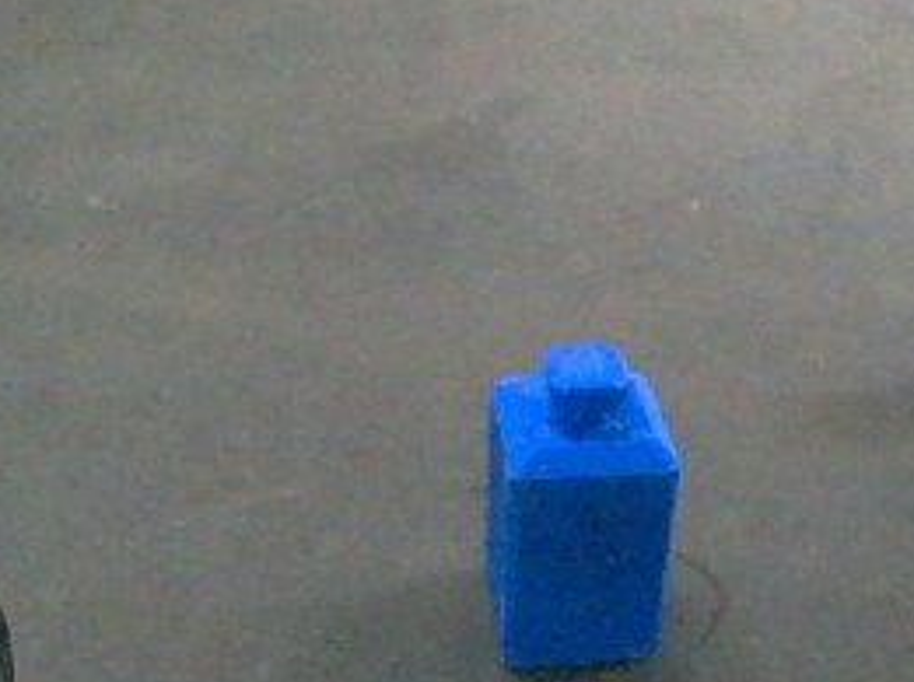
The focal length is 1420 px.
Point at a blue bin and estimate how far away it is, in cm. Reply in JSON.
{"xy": [583, 505], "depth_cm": 37.4}
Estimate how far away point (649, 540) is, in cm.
38.3
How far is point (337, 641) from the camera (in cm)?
41.4
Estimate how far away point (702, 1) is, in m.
0.961
